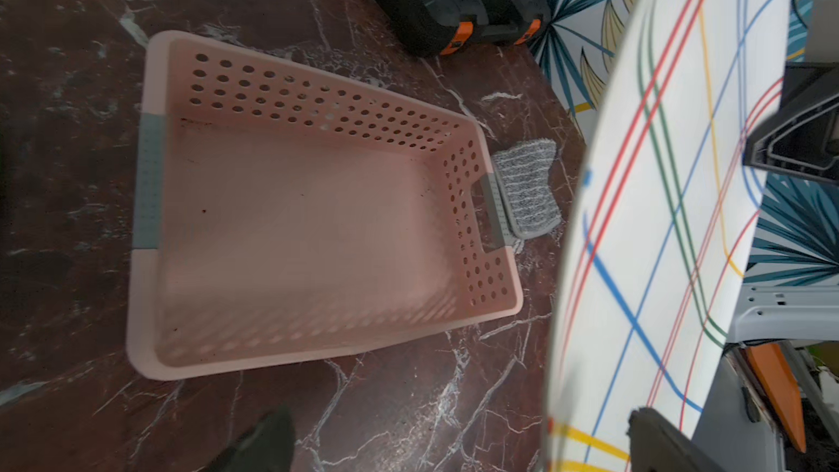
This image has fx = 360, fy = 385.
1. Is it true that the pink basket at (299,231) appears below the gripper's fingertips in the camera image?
No.
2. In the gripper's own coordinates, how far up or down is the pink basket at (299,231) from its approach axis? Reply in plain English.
Move the gripper 7.2cm down.
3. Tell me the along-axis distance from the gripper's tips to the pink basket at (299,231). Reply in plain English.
Close to 22.8cm.
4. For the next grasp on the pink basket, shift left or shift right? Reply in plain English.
For the pink basket, it's left.
